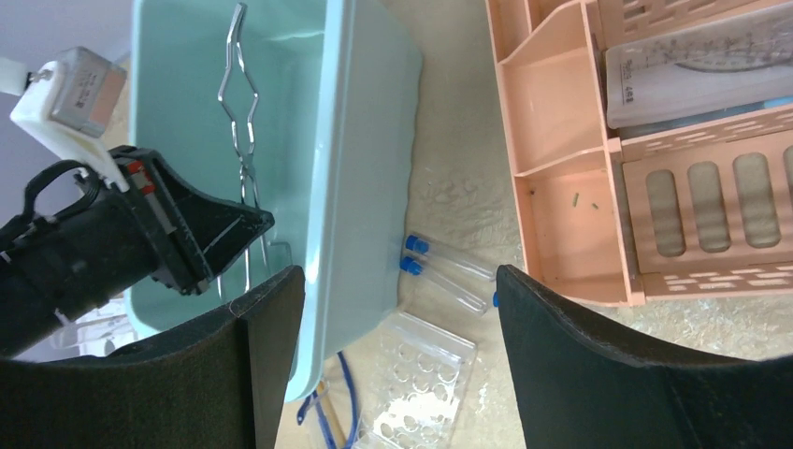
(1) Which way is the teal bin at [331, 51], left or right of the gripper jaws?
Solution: left
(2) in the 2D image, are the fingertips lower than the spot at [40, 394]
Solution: no
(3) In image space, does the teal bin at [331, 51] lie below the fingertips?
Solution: no
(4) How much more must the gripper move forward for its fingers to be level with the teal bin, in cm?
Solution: roughly 13.8 cm
